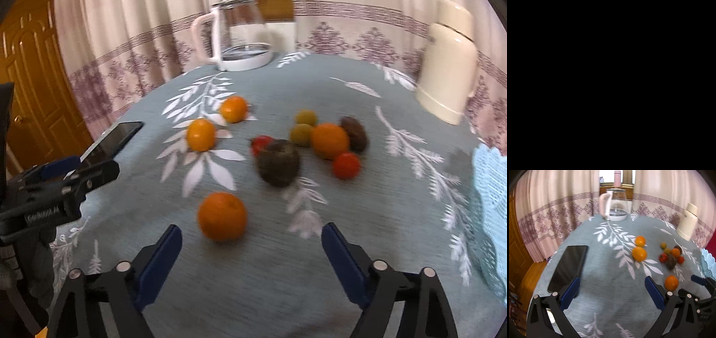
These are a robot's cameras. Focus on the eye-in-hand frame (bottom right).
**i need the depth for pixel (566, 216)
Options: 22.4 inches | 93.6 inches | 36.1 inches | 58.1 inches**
22.4 inches

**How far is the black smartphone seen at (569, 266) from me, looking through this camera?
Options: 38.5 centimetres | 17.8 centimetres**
17.8 centimetres

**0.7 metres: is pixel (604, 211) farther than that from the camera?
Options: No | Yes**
No

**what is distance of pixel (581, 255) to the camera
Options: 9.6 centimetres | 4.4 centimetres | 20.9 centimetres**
20.9 centimetres

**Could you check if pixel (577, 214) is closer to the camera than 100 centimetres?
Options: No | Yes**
Yes

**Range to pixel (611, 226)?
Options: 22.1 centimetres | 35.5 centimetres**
35.5 centimetres

